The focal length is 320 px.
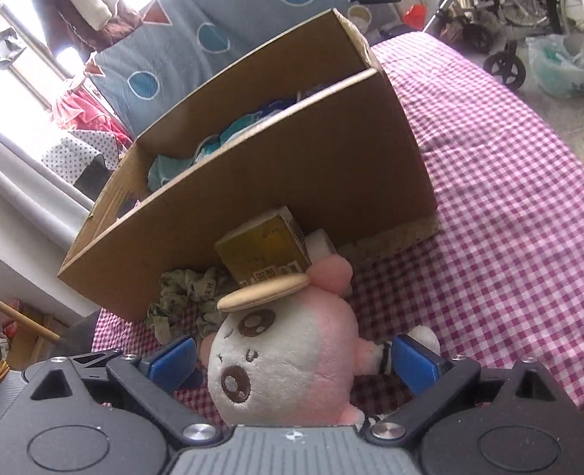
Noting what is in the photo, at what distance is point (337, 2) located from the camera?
1.30m

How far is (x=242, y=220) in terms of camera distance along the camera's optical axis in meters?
0.21

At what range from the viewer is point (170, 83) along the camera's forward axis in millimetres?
1676

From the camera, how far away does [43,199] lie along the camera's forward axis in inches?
39.23

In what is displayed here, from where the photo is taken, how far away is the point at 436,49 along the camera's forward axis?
1.181ft

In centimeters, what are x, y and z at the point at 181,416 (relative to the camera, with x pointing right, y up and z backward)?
(-2.5, -3.9, -6.0)

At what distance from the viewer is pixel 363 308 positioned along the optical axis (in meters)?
0.20

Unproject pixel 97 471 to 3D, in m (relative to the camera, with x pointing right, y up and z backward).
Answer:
(-0.035, -0.040, -0.038)

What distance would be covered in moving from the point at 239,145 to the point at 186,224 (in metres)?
0.08

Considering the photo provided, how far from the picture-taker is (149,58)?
1548 mm

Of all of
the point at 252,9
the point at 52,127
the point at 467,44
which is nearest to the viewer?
the point at 467,44

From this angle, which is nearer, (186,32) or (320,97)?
(320,97)

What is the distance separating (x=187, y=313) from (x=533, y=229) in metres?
0.26

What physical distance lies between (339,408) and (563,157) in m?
0.23

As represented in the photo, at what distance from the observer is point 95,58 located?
149.6 centimetres

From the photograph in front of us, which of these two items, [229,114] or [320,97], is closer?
[320,97]

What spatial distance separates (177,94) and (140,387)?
2.00 m

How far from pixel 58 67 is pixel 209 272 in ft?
8.20

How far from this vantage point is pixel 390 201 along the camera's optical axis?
0.652 ft

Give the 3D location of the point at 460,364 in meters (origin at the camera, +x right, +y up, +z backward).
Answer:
(0.049, -0.036, -0.080)

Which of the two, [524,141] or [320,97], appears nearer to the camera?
[320,97]

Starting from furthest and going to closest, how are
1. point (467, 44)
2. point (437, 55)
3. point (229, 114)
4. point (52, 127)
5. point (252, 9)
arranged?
point (52, 127), point (252, 9), point (467, 44), point (229, 114), point (437, 55)

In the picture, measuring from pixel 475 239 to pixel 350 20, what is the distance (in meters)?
1.64
